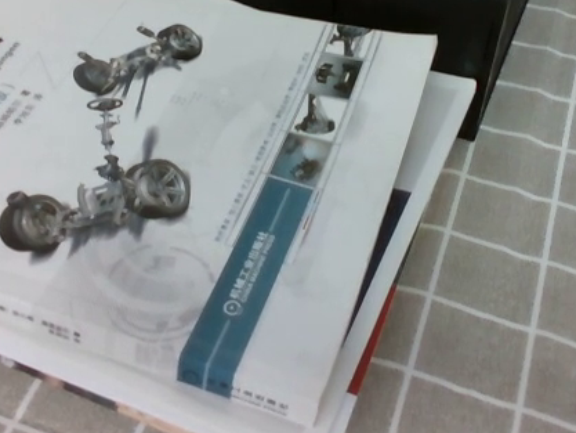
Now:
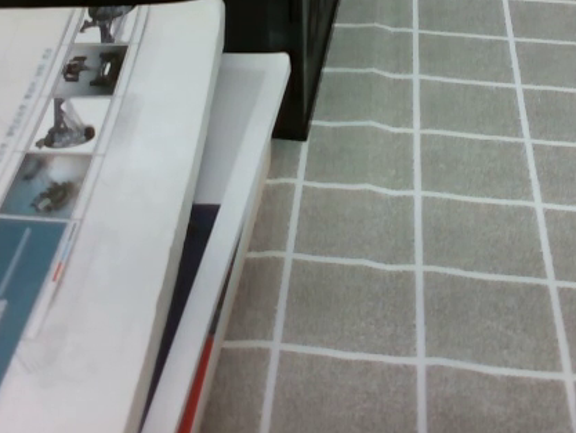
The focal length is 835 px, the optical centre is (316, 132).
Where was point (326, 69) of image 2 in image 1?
[499, 82]
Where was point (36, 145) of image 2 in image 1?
[295, 128]
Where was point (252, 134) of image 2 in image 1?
[440, 142]
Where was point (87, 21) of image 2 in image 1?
[335, 35]
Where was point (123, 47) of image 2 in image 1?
[359, 62]
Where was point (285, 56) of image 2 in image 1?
[473, 81]
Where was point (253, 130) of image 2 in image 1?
[441, 139]
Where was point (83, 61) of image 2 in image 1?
[330, 68]
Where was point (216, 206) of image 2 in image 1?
[408, 193]
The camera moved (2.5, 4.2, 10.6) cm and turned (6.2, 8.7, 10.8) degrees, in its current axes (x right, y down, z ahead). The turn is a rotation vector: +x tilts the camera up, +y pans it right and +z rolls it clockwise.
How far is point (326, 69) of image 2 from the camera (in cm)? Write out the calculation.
Match in image 1: (499, 82)
Lens distortion: small
Without the rotation = (499, 82) rotated by (-6.2, -8.7, -10.8) degrees = (366, 151)
Disparity in y = 151 − 69 = 82 px
Pixels from centre = 151 − 132 = 19 px
Depth = (focal length × move down − pixels from centre × move ahead) / disparity = (835 × 4.2 − 19 × 10.6) / 82 = (3507 − 201.4) / 82 = 3305.6 / 82 = 40.3 cm
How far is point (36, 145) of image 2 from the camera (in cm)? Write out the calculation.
Match in image 1: (295, 128)
Lens distortion: small
Without the rotation = (295, 128) rotated by (-6.2, -8.7, -10.8) degrees = (175, 235)
Disparity in x = 175 − 36 = 139 px
Pixels from centre = 175 − 316 = -141 px
Depth = (focal length × move right − pixels from centre × move ahead) / disparity = (835 × 2.5 − (-141) × 10.6) / 139 = (2087.5 − (-1494.6)) / 139 = 3582.1 / 139 = 25.8 cm
